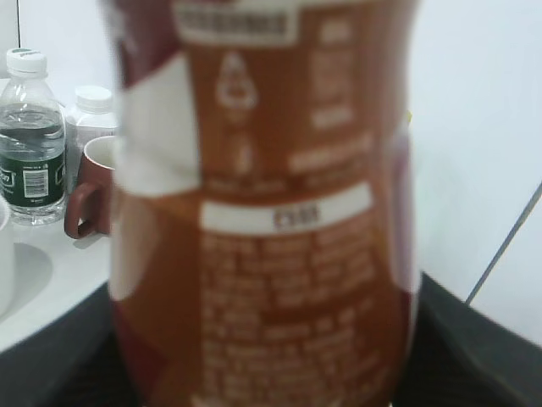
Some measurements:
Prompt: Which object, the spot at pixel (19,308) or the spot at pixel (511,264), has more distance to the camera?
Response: The spot at pixel (511,264).

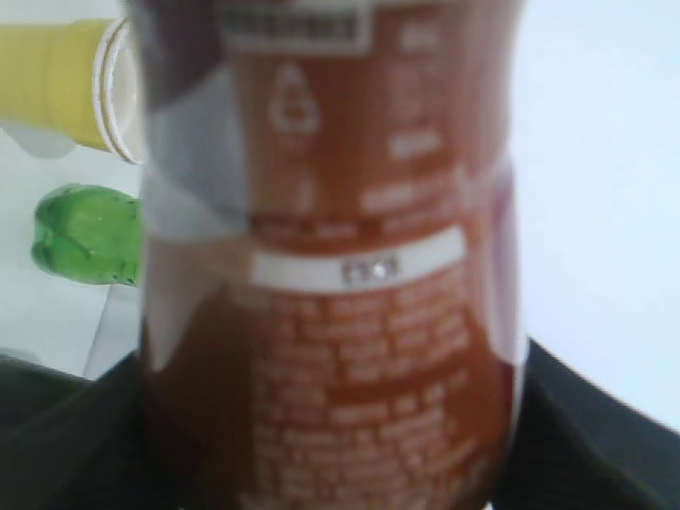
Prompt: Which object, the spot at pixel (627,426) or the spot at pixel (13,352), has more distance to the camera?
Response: The spot at pixel (13,352).

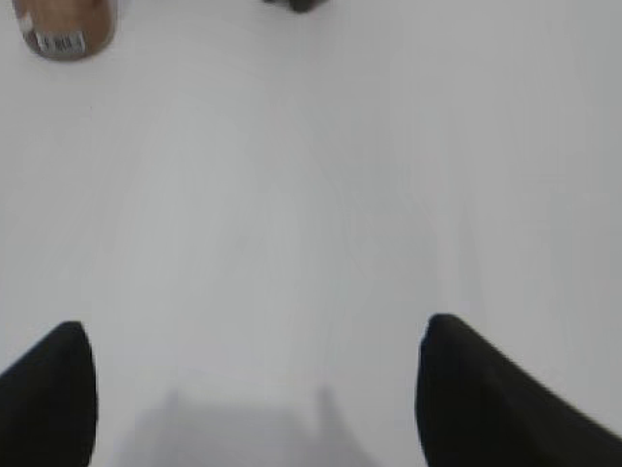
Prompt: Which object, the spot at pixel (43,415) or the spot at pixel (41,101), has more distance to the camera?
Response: The spot at pixel (41,101).

